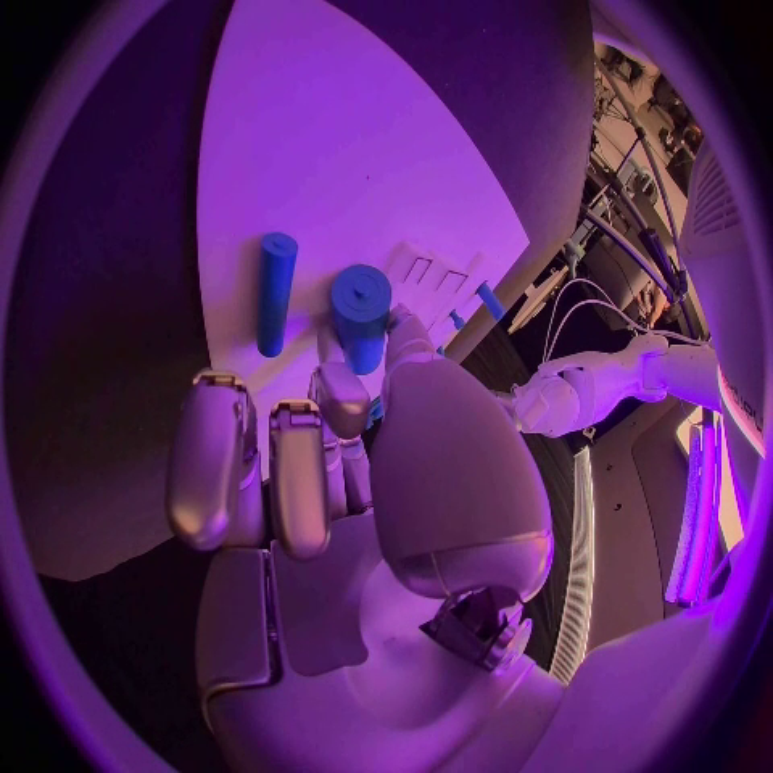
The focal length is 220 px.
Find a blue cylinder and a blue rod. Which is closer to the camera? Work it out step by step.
Blue cylinder: pixel (363, 311), depth ≈ 10.7 cm
Blue rod: pixel (277, 290), depth ≈ 7.6 cm
Depths: 7.6 < 10.7
Closer: blue rod
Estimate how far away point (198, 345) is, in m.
0.084
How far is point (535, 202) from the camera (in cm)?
18.2
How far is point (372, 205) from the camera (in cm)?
9.0
